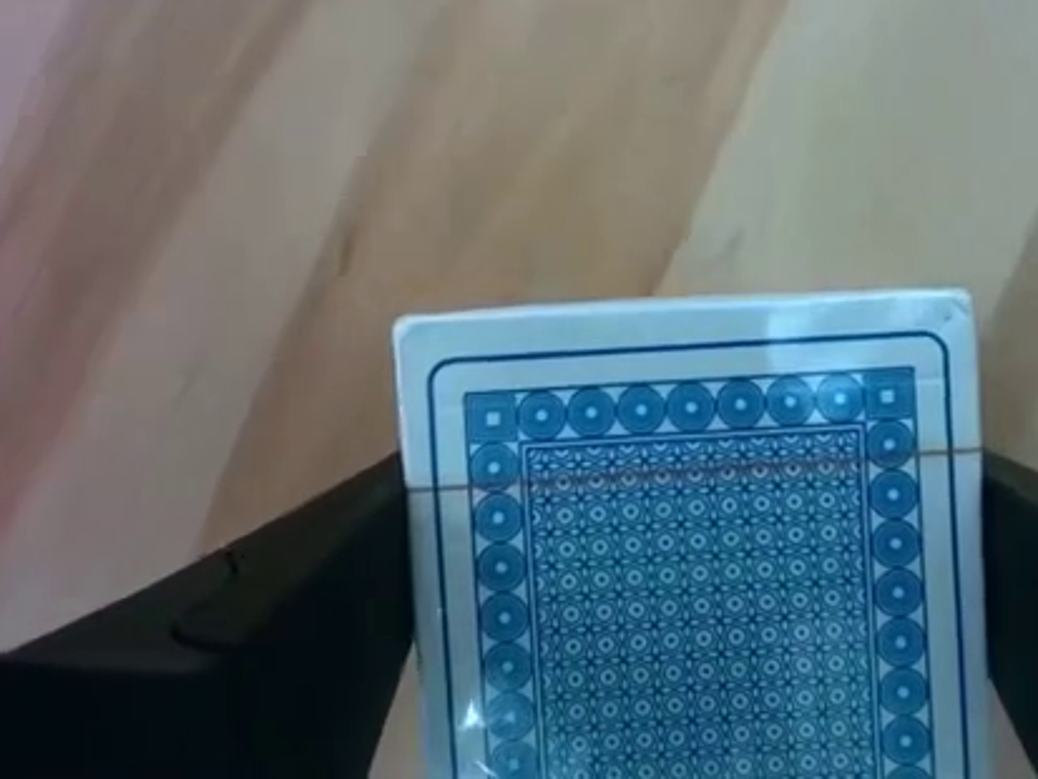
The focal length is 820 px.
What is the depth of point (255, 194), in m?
0.109
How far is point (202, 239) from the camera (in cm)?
10.9
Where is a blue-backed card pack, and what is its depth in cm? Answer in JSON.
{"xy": [699, 541], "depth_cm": 9.1}
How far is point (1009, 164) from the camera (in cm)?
11.2
